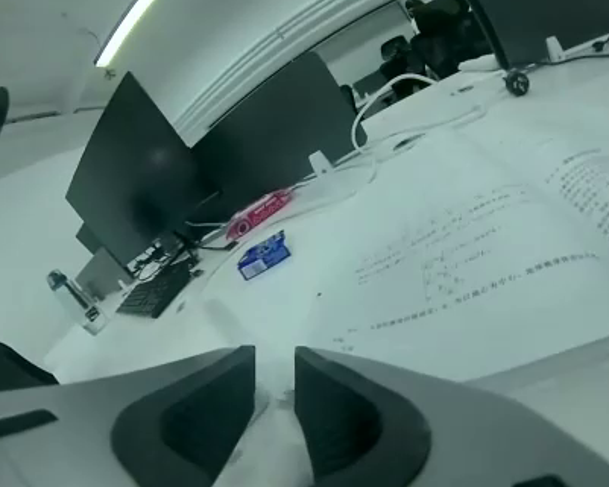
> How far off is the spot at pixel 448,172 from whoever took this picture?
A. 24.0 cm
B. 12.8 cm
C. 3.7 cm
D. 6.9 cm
A
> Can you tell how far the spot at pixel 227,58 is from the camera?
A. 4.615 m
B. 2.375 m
B
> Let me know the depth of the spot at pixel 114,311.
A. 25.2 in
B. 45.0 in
A
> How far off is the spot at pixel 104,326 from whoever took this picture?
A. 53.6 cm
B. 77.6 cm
A
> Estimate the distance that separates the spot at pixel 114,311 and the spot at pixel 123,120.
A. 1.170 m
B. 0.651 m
B
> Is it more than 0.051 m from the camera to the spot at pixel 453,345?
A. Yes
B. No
A
